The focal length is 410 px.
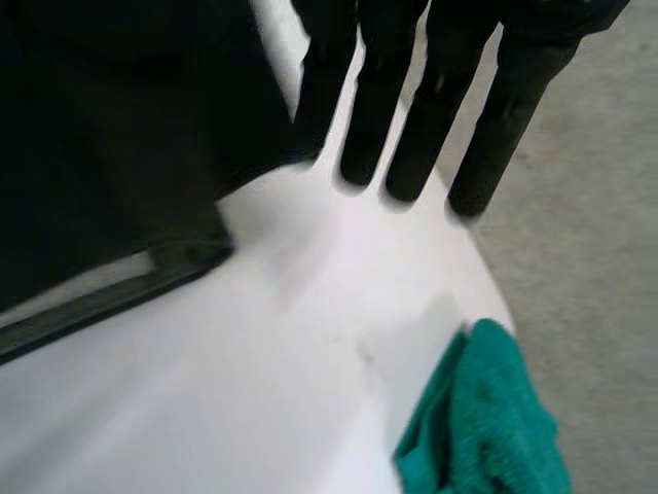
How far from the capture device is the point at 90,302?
140 mm

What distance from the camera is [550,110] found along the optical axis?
1.642ft

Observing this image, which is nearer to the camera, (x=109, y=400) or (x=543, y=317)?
(x=109, y=400)

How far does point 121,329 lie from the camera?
0.148 metres

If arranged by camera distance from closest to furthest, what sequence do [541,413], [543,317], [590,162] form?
[541,413], [590,162], [543,317]

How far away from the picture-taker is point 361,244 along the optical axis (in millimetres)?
315

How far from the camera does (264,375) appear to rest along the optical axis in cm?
19.3

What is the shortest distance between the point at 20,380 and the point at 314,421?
132mm

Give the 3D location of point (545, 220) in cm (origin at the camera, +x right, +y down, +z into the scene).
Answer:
(30.3, -3.1, 55.4)

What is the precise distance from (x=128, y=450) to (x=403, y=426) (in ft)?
0.608

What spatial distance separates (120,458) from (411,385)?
212 mm

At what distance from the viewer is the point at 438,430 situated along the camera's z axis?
0.262 meters

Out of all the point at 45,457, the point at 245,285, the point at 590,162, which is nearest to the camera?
the point at 45,457

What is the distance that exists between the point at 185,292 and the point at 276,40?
23.4cm

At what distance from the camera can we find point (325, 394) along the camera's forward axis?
8.66 inches

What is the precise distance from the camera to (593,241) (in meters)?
0.540

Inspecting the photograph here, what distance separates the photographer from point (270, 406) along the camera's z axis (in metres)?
0.189

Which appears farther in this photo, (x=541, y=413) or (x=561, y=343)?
(x=561, y=343)

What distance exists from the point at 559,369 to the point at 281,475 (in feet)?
1.984

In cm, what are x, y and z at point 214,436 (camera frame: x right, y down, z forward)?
(-4.4, 7.7, 16.1)

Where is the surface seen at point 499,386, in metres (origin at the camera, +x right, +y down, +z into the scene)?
(0.122, 0.100, 0.283)

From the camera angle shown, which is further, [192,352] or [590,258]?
[590,258]

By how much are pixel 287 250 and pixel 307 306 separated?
0.114 ft
